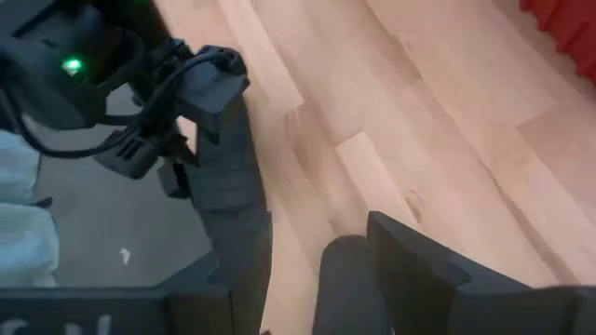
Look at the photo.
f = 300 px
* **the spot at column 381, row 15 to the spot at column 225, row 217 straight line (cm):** 33.7
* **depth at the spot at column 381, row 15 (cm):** 40.0
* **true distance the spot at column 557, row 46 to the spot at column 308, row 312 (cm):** 40.7
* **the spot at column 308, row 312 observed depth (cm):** 36.6
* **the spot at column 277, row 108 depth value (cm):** 43.1
